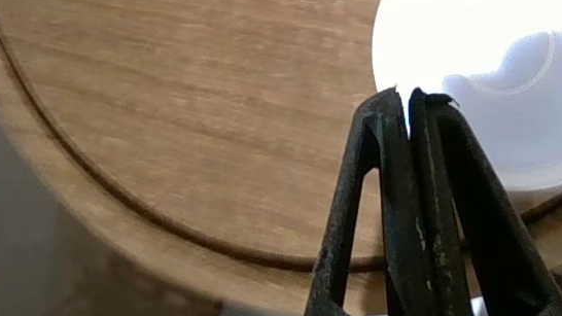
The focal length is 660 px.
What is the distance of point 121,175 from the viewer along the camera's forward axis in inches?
12.69

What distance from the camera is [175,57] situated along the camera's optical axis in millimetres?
301

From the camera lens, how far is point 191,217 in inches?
11.90

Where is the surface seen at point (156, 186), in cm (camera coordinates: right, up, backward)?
(-5.7, -1.3, -31.2)

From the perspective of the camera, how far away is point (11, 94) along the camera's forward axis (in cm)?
35.3

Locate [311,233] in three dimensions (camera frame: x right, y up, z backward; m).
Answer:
(0.013, -0.031, -0.273)

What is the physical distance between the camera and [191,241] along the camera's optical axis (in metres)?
0.30

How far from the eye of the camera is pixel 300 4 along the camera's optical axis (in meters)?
0.27

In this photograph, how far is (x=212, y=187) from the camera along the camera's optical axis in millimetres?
295

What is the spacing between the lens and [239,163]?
287 millimetres

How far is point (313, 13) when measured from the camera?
0.26 metres

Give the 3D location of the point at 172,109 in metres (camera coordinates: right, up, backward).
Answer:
(-0.048, 0.022, -0.304)
